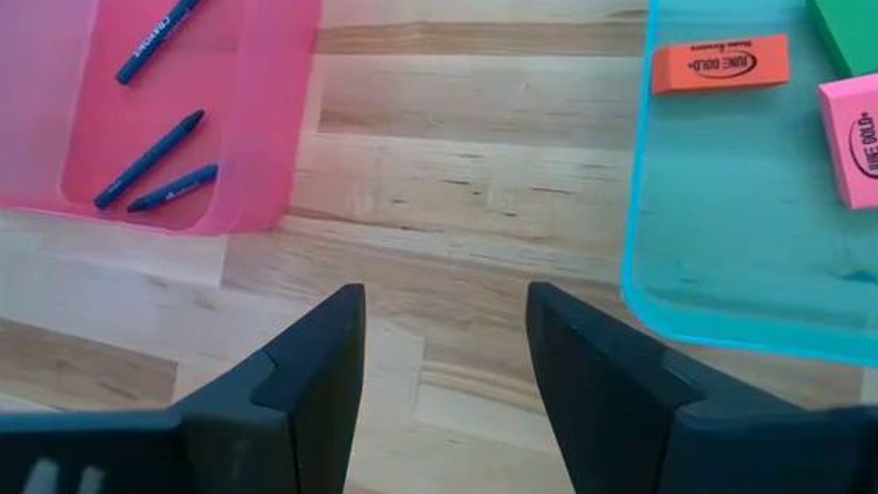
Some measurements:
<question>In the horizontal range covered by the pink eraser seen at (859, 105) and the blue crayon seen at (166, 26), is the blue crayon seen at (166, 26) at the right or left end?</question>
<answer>left</answer>
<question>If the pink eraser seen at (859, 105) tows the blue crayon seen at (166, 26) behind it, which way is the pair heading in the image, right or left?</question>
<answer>right</answer>
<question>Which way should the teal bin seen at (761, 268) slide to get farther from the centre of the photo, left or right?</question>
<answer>right</answer>
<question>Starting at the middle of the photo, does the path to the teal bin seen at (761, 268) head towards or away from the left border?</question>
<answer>away from</answer>
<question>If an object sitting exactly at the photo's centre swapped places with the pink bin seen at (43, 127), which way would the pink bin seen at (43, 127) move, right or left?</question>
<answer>right</answer>
